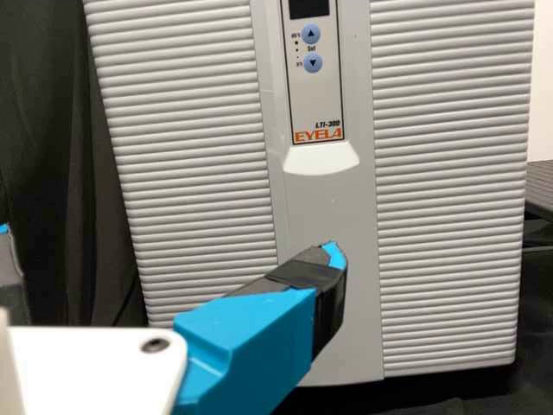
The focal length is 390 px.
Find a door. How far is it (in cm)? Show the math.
Location: (449, 200)
Edges: (123, 194), (523, 194)
Size in pixels = 523 - 123 = 400 px
Physical size ≈ 31.9 cm
Depth = focal length × physical size / size in pixels = 390 × 31.9 / 400 = 31.1 cm
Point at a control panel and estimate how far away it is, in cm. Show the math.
Location: (314, 104)
Edges: (287, 72), (340, 69)
Size in pixels = √((340 - 287)² + (72 - 69)²) = 53 px
Physical size ≈ 3.9 cm
Depth = focal length × physical size / size in pixels = 390 × 3.9 / 53 = 28.7 cm
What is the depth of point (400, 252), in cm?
31.9
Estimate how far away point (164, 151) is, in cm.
30.7
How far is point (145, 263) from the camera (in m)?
0.331
